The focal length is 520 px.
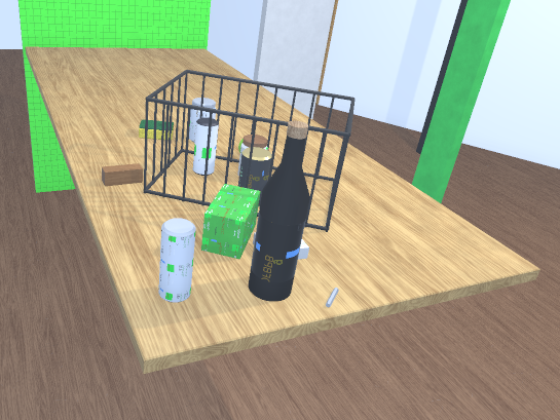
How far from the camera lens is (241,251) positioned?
97.2 cm

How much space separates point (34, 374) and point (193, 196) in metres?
0.835

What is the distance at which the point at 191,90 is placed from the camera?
1877 millimetres

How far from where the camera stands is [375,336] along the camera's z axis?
1.923 meters

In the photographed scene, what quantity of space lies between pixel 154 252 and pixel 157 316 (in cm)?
18.1

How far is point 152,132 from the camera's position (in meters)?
1.415

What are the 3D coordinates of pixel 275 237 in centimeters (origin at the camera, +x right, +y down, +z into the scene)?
(-0.7, 4.4, 81.6)

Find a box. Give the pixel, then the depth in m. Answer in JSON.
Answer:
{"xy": [230, 221], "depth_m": 0.936}

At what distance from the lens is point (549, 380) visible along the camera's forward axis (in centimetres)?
187.2

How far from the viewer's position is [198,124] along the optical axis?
1.207 m

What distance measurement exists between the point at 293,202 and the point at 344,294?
0.231 m

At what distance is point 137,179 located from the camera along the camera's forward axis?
3.852 ft

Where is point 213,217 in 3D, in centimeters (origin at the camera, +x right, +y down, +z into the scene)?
(-12.3, 1.3, 93.8)

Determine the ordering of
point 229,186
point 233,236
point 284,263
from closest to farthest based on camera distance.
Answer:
point 284,263 → point 233,236 → point 229,186

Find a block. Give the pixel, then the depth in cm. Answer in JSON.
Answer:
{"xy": [121, 175], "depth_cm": 114.9}

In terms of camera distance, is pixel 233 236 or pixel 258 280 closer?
pixel 258 280

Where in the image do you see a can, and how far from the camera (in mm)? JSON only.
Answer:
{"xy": [177, 259], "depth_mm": 786}

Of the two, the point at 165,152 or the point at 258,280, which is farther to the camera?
the point at 165,152

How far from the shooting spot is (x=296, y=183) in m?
0.788

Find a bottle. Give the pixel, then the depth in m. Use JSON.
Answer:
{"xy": [281, 222], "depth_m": 0.803}

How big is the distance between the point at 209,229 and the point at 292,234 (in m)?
0.202
